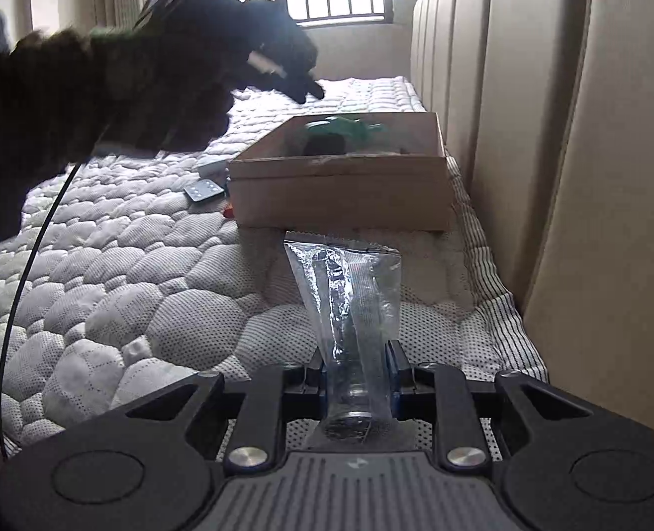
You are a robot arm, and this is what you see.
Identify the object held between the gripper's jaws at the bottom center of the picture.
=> It is a clear plastic package with a see-through cylindrical item inside.
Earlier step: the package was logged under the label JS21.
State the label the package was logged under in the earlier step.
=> The package was logged under the label JS21.
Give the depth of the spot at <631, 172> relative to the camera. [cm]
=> 10.4 cm
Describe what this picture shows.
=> A black gripper holds a clear plastic package over a quilted mattress, with an open box behind it, a dark-gloved hand at the upper left and a beige padded panel on the right.
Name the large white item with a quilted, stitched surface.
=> A mattress
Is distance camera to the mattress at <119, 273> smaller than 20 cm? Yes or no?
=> no
